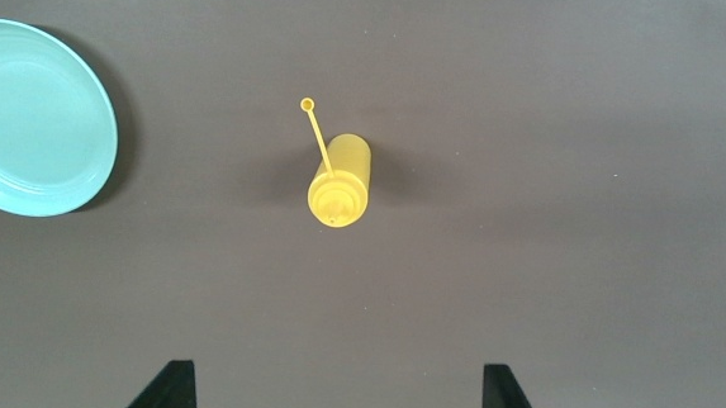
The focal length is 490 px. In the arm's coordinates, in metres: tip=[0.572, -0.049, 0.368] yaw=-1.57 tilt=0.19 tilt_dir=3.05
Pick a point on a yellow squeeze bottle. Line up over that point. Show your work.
Yellow squeeze bottle: at (340, 186)
Where the gripper would land: (363, 181)
Error right in the picture ≈ -0.017 m
Error up in the picture ≈ 0.002 m
Picture right, in the arm's axes = (cos(yaw), sin(yaw)) = (cos(-1.57), sin(-1.57)) = (0.001, -1.000)
Picture up, in the arm's axes = (-sin(yaw), cos(yaw)) = (1.000, 0.001)
Move = error right * picture right + error up * picture up = -0.017 * (0.001, -1.000) + 0.002 * (1.000, 0.001) = (0.002, 0.017) m
New position = tip + move = (0.572, -0.049) + (0.002, 0.017) = (0.574, -0.032) m
Length of the move = sqrt(0.002^2 + 0.017^2) = 0.017 m
Already lined up (within 0.02 m)? 0.017 < 0.02, so yes
